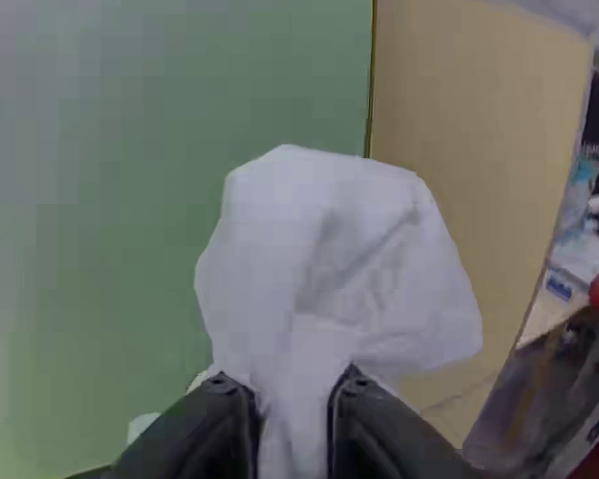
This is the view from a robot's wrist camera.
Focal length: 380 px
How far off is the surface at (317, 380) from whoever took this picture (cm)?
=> 9.8 centimeters
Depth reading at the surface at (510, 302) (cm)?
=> 62.3 centimeters
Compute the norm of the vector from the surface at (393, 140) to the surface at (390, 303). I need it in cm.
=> 29.1 centimeters
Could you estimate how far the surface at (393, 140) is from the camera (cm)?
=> 36.7 centimeters
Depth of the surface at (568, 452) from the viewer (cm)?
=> 73.7 centimeters
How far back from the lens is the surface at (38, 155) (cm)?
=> 23.2 centimeters
